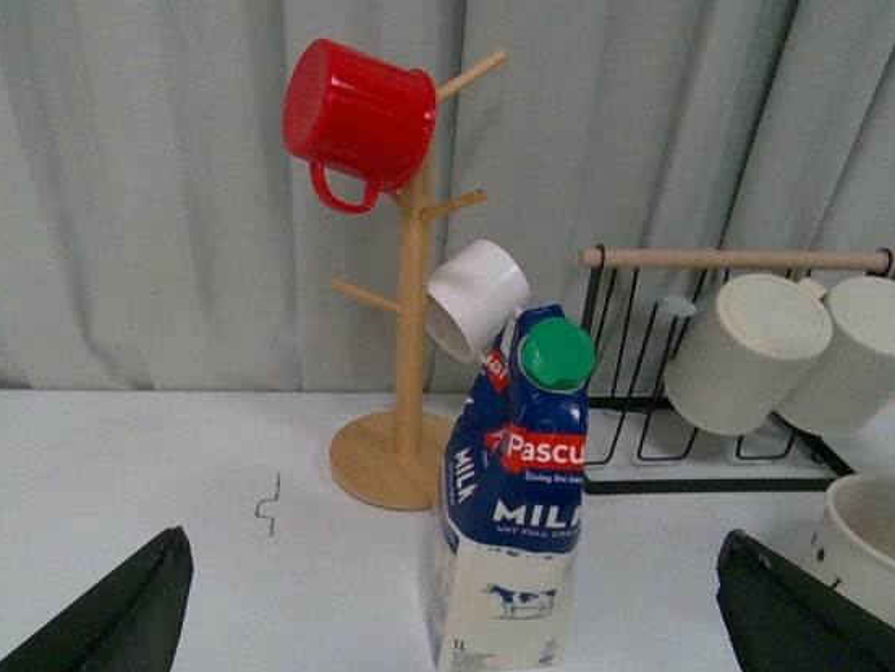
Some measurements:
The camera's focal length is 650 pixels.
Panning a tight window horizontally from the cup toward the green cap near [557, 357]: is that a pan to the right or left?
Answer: Right
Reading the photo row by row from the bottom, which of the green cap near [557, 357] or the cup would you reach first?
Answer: The green cap
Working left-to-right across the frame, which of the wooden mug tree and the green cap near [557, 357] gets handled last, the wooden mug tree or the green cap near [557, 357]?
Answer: The green cap
